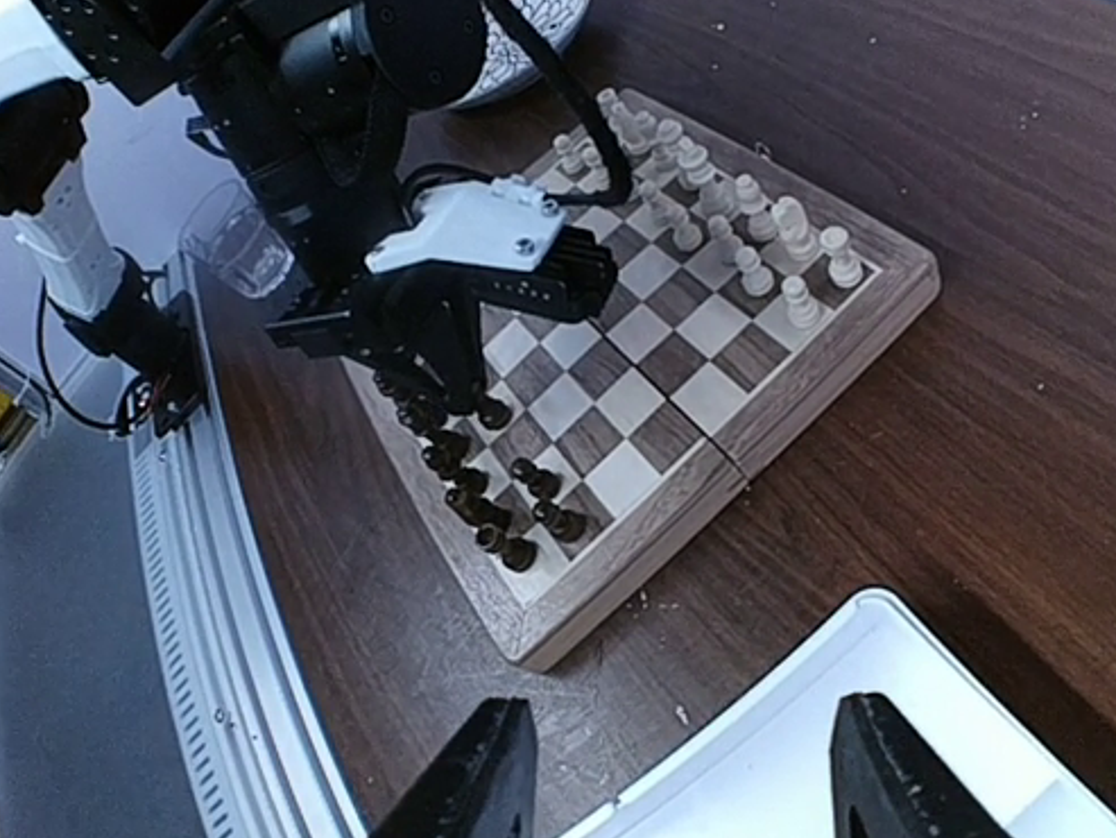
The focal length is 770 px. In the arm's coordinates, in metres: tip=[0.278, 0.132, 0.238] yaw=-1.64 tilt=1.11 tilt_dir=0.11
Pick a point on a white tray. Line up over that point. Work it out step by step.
White tray: pixel (739, 800)
Spot straight below the gripper: (885, 790)
Gap right in the image ≈ -0.061 m
Gap up in the image ≈ 0.002 m
Image right, in the arm's axes = (cos(yaw), sin(yaw)) = (cos(-1.64), sin(-1.64)) = (-0.069, -0.998)
Image up, in the arm's axes = (-sin(yaw), cos(yaw)) = (0.998, -0.069)
Move = gap right × image right + gap up × image up = -0.061 × (-0.069, -0.998) + 0.002 × (0.998, -0.069) = (0.006, 0.061) m
Target = tip + move = (0.278, 0.132) + (0.006, 0.061) = (0.284, 0.193) m
Length of the move = √(0.006² + 0.061²) = 0.061 m
Lined up before moving (within 0.02 m)? 0.061 ≥ 0.02, so no
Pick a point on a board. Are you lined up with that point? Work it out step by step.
Board: pixel (657, 404)
Spot straight below the gripper: (885, 790)
Gap right in the image ≈ -0.086 m
Gap up in the image ≈ 0.189 m
Image right, in the arm's axes = (cos(yaw), sin(yaw)) = (cos(-1.64), sin(-1.64)) = (-0.069, -0.998)
Image up, in the arm's axes = (-sin(yaw), cos(yaw)) = (0.998, -0.069)
Move = gap right × image right + gap up × image up = -0.086 × (-0.069, -0.998) + 0.189 × (0.998, -0.069) = (0.195, 0.073) m
Target = tip + move = (0.278, 0.132) + (0.195, 0.073) = (0.473, 0.205) m
Length of the move = √(0.195² + 0.073²) = 0.208 m
Lined up (within 0.02 m)? 0.208 ≥ 0.02, so no
